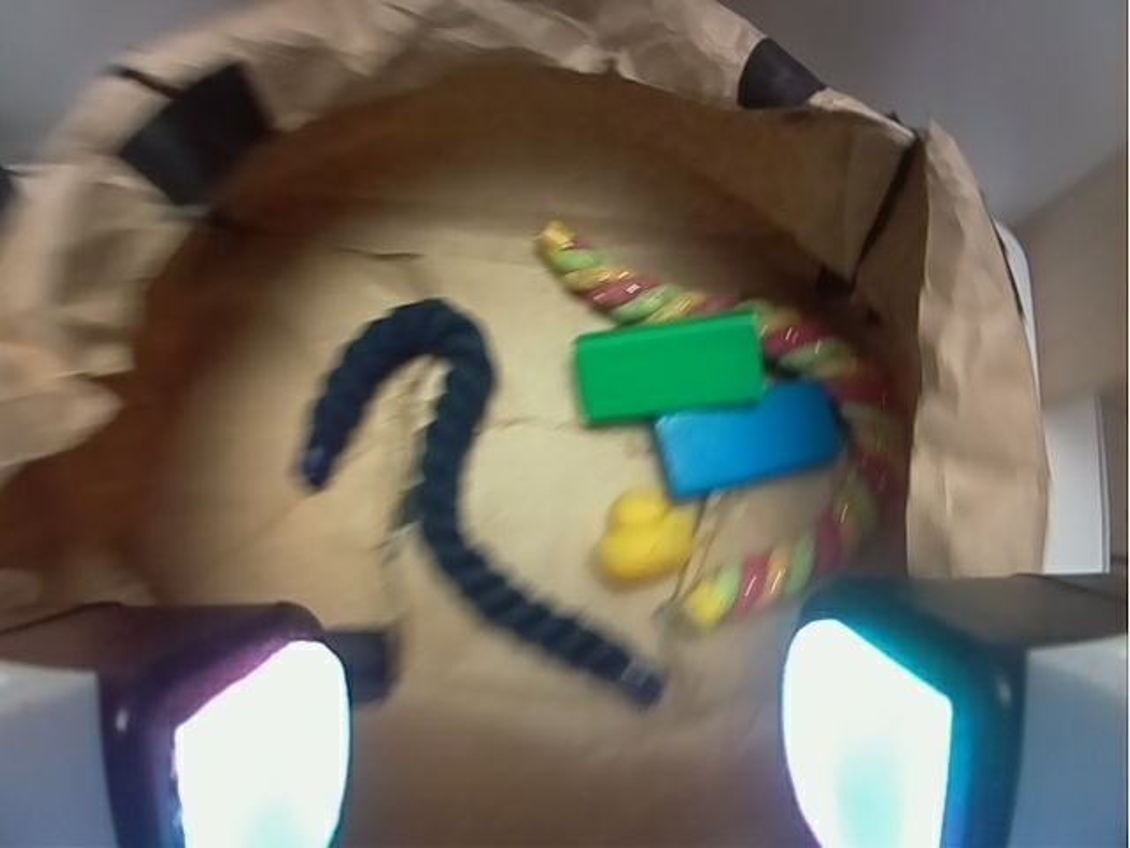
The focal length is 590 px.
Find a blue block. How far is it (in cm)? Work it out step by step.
Location: (751, 437)
Edge pixels: (660, 463), (838, 415)
Apparent size = sqrt((838 - 660)^2 + (463 - 415)^2) = 184 px
Real size ≈ 6.9 cm
Distance from the camera = focal length * real size / apparent size = 590 * 6.9 / 184 = 22.1 cm
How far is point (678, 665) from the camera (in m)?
0.21
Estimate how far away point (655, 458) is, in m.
0.22
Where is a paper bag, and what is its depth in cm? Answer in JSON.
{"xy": [212, 426], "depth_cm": 22.4}
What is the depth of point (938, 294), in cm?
12.8
